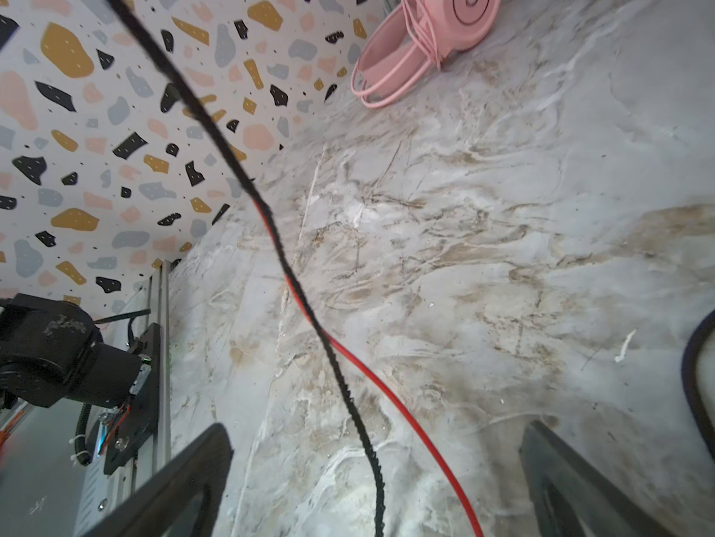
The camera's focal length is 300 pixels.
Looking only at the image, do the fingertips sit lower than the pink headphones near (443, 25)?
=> yes
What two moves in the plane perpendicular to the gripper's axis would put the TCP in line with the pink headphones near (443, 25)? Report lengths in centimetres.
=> 8.5 cm to the right and 16.5 cm up
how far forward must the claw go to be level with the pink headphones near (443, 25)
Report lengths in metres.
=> 0.376 m
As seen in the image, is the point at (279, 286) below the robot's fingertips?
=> no
